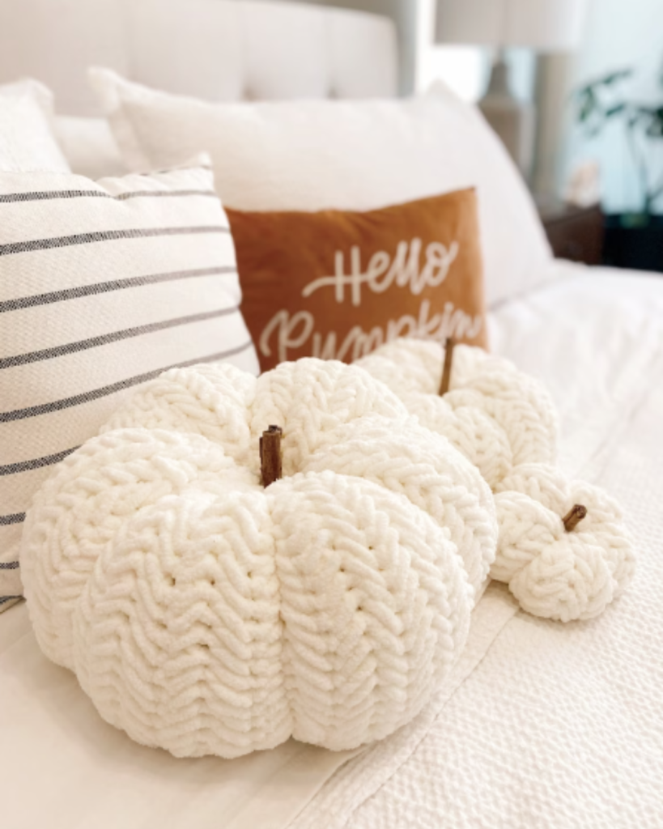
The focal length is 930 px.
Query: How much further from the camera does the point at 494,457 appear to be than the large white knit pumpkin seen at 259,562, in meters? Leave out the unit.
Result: 0.179
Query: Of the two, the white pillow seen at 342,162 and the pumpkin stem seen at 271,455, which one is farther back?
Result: white pillow
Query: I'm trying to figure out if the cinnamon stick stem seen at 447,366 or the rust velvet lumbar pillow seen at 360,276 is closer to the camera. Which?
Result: cinnamon stick stem
